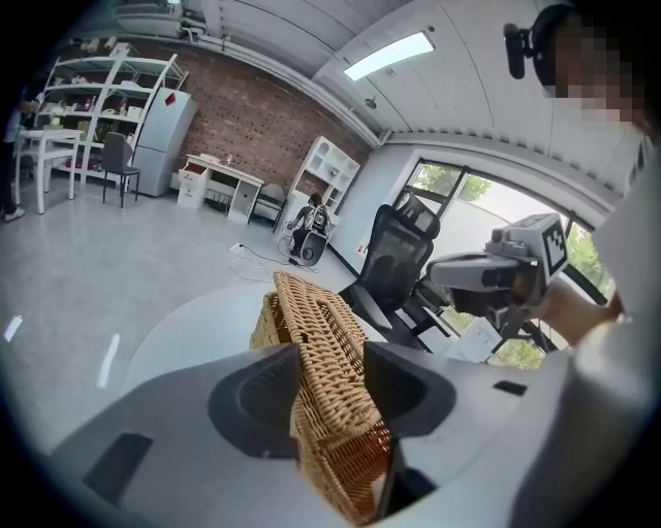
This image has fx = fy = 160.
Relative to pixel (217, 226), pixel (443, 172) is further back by 30 centimeters.
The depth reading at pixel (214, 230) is 169 centimeters.
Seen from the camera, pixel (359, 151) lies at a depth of 295 centimeters.
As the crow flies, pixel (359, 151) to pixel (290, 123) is 156 centimeters.
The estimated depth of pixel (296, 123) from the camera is 219 centimeters.
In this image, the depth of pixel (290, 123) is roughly 215 centimeters.
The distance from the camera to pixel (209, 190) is 213 centimeters.
